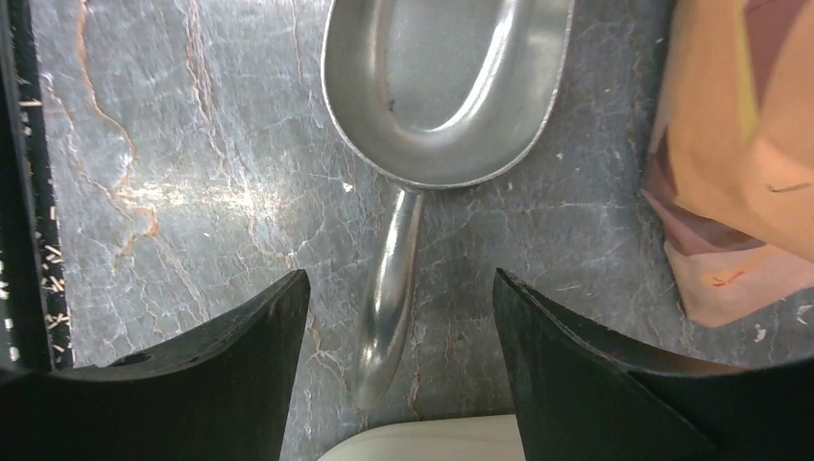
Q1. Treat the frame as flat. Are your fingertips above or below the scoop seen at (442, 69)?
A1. below

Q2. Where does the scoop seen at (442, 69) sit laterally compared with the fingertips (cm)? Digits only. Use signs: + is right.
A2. +1.8

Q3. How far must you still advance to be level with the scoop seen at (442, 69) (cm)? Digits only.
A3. 7.9

